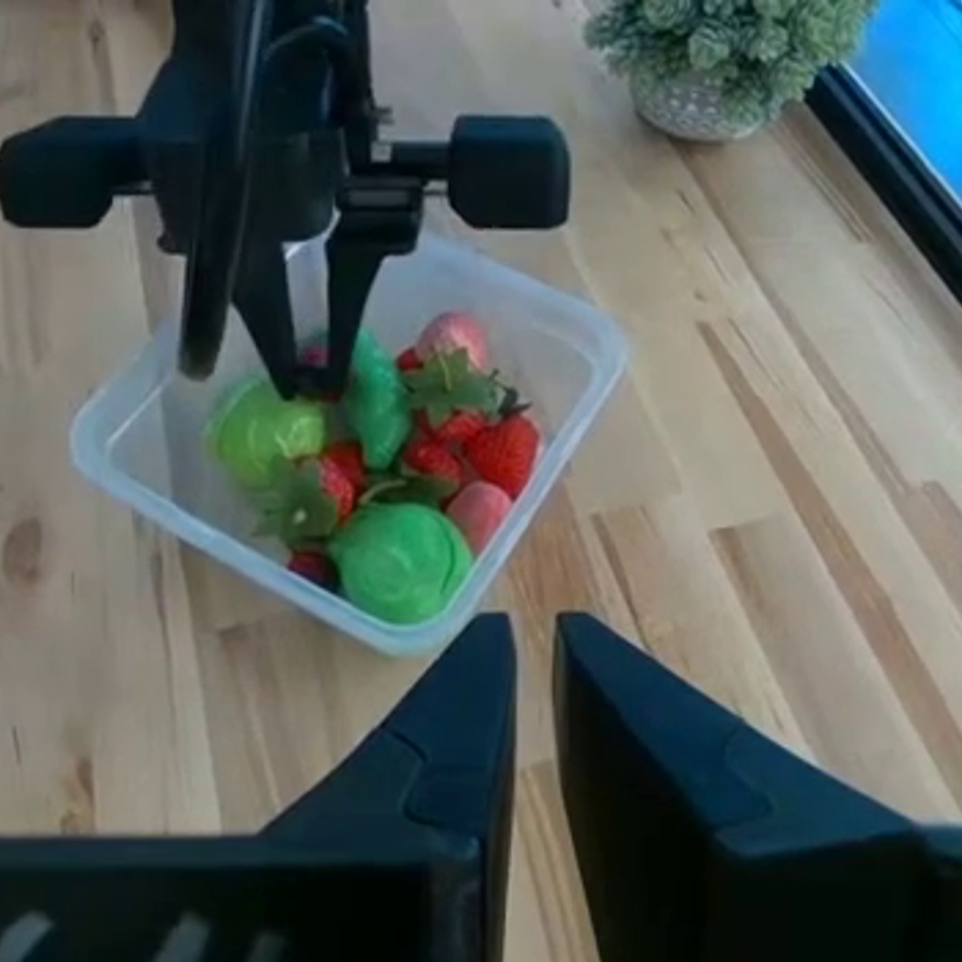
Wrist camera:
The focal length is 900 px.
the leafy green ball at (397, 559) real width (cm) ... 5.1
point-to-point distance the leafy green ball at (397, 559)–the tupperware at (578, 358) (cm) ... 12.4
